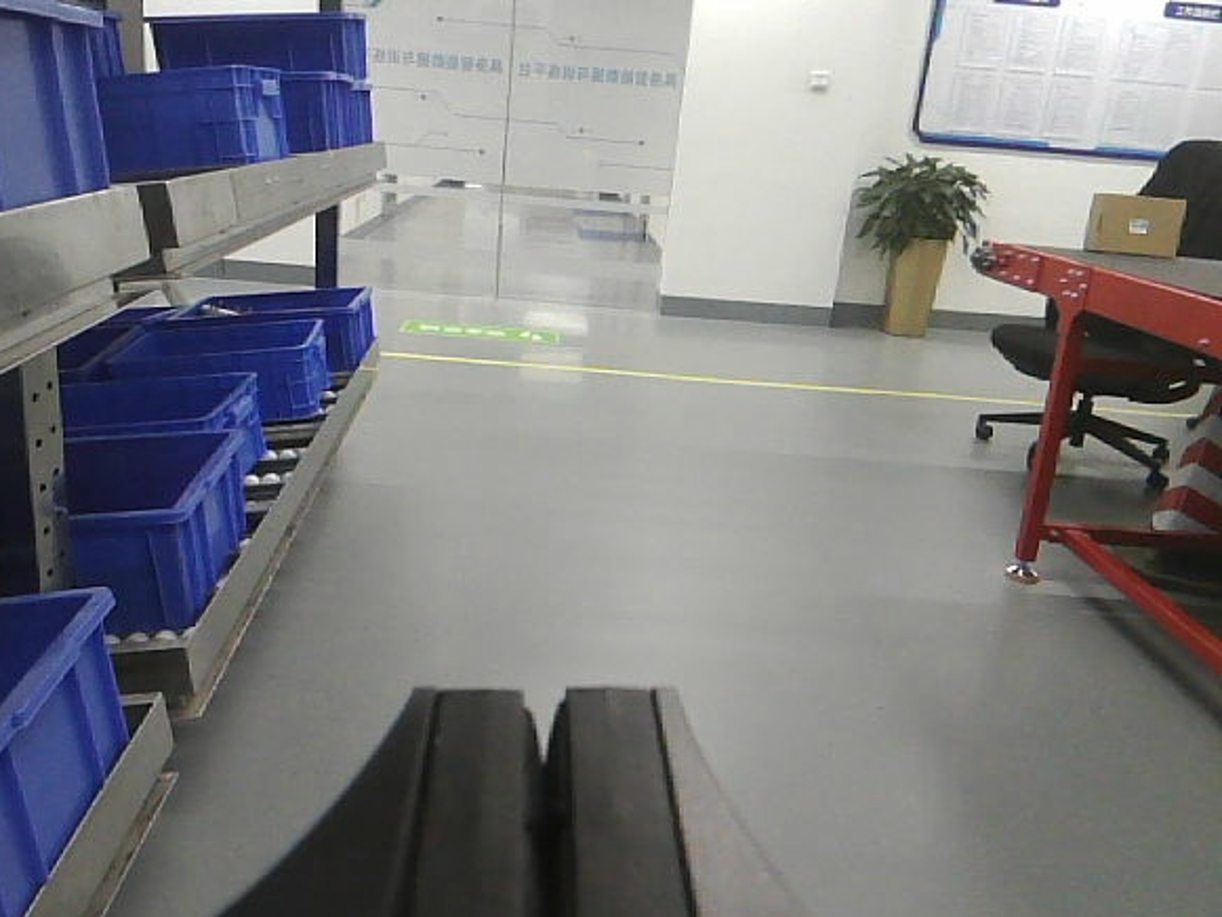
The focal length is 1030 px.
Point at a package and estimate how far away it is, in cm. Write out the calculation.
Position in the image: (1126, 221)
Endpoints: (1088, 221), (1180, 228)
Size in pixels = √((1180 - 1088)² + (228 - 221)²) = 92 px
True size ≈ 24.6 cm
Distance from the camera = focal length × true size / size in pixels = 1030 × 24.6 / 92 = 275.4 cm
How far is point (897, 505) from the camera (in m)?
3.062
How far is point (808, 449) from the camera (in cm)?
355.5
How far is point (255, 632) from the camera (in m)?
2.103
